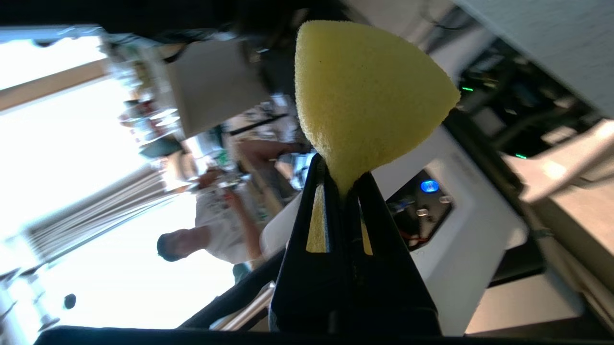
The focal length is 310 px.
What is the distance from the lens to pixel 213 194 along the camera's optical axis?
1930mm

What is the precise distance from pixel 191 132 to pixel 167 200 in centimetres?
335.2

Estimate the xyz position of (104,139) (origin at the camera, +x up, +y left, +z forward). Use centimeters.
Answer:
(40.5, 256.8, 388.1)

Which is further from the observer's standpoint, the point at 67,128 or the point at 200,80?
the point at 67,128

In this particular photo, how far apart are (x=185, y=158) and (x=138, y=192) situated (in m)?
0.942

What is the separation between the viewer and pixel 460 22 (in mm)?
870

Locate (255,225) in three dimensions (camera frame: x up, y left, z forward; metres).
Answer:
(-0.349, 0.336, 2.002)

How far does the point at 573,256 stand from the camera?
113.0 centimetres

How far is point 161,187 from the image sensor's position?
4646 millimetres

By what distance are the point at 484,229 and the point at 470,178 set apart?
0.192 ft

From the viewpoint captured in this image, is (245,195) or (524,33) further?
(245,195)

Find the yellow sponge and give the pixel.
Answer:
[364, 90]

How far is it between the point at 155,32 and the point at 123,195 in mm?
4845

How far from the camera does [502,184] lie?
0.353 meters

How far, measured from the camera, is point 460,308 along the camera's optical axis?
0.239 m

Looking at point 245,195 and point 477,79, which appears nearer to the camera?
point 477,79

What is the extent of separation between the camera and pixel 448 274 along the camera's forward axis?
25.0cm

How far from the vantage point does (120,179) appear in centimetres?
435.9
